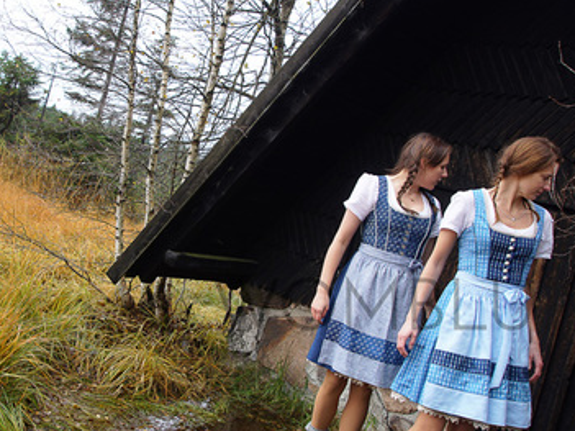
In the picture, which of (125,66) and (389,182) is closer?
(389,182)

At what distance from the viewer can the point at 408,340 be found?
275 centimetres

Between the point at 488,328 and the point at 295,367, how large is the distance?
2.52 m

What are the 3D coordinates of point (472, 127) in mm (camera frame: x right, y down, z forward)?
(1154, -562, 4062)

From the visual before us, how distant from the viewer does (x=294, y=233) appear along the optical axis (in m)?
5.03

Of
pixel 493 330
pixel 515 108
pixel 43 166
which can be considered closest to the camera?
pixel 493 330

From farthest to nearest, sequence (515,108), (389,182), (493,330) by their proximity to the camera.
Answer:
(515,108), (389,182), (493,330)

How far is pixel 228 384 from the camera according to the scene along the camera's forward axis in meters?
5.03

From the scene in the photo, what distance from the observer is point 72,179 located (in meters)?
7.02

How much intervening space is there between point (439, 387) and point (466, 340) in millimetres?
221

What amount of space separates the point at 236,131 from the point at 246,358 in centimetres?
223

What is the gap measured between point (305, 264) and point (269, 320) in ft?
2.05

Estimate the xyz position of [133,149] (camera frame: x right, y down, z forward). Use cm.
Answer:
(-153, -65, 589)

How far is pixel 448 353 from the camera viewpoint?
8.62 ft

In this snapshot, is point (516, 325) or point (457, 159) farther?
point (457, 159)

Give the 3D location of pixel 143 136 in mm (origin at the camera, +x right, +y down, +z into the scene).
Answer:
(-1511, -823, 6240)

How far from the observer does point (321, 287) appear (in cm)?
299

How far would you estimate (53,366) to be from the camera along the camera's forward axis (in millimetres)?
4182

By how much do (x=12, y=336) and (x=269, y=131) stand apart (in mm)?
2121

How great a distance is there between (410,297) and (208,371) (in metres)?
2.52

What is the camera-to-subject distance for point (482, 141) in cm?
399

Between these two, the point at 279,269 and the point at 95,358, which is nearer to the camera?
the point at 95,358

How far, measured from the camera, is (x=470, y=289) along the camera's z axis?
2683mm
